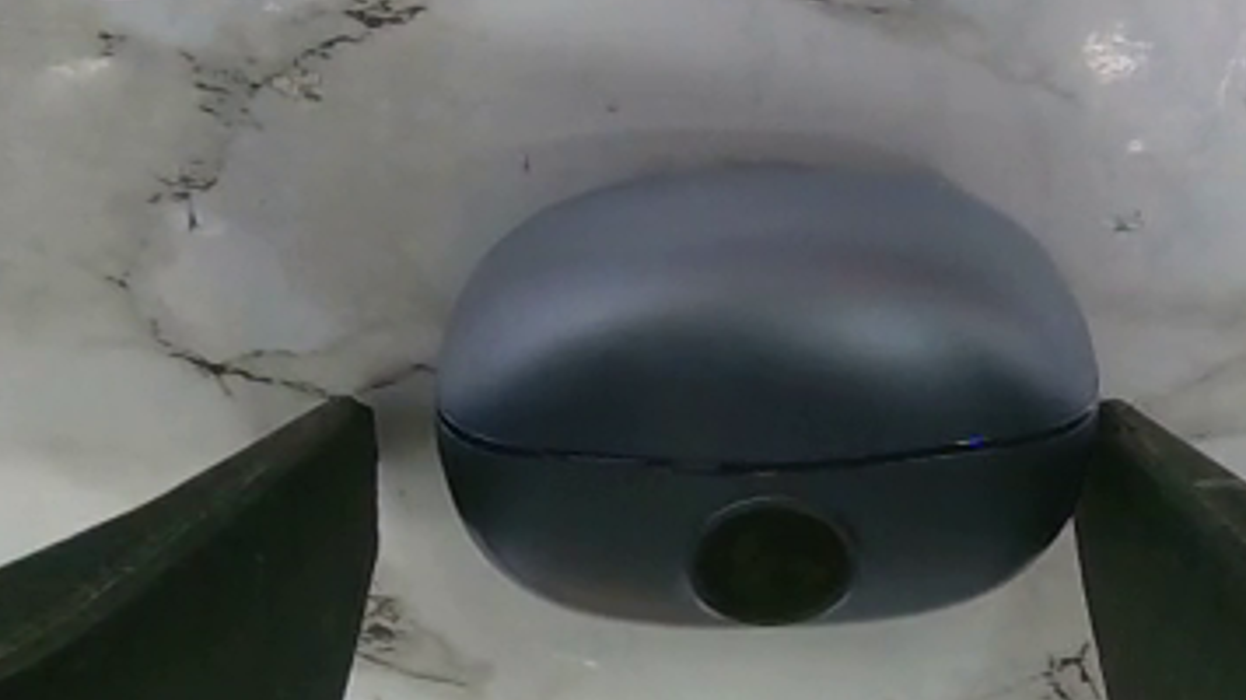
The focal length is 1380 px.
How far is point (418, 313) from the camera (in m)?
0.145
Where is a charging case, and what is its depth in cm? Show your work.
Location: (747, 393)
Edge pixels: (439, 395), (1097, 395)
Span in pixels = 1097 - 439 = 658 px
True span: about 6.1 cm
Distance = focal length * true span / span in pixels = 1380 * 6.1 / 658 = 12.8 cm
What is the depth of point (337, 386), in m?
0.150
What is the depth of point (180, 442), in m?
0.152
